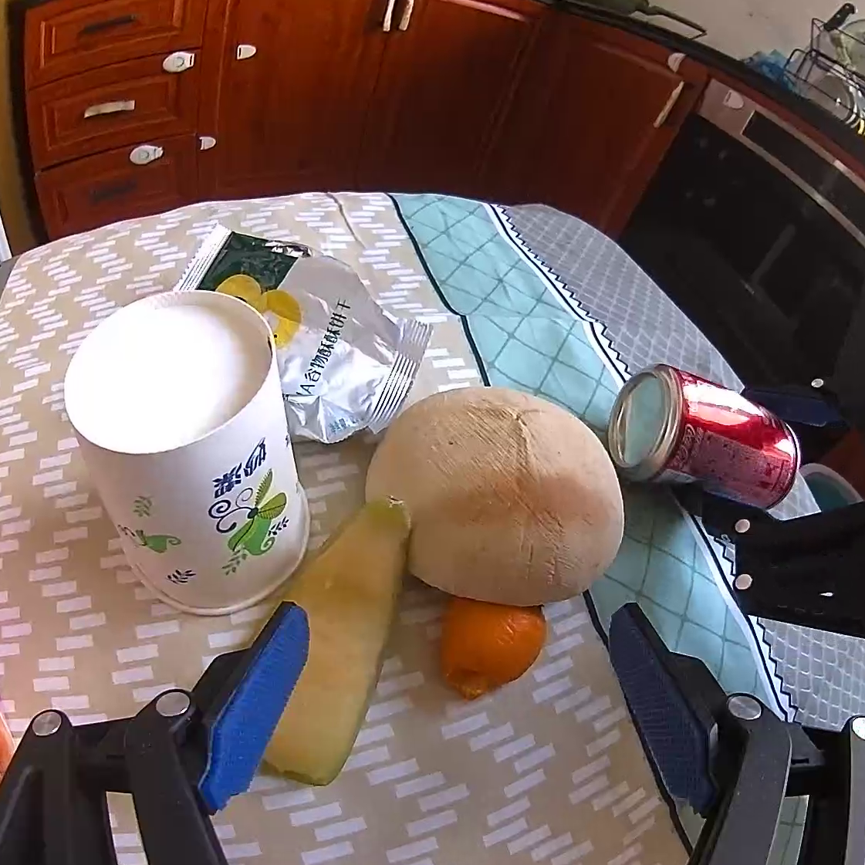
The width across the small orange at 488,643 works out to 0.03 metres.
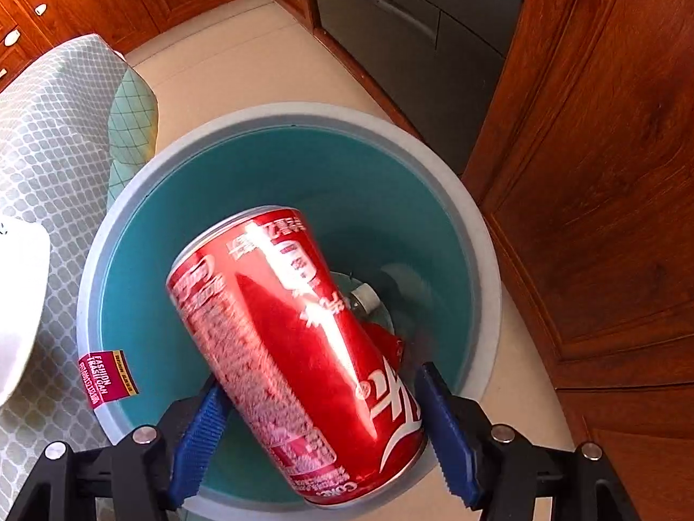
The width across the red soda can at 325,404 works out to 0.04 metres.
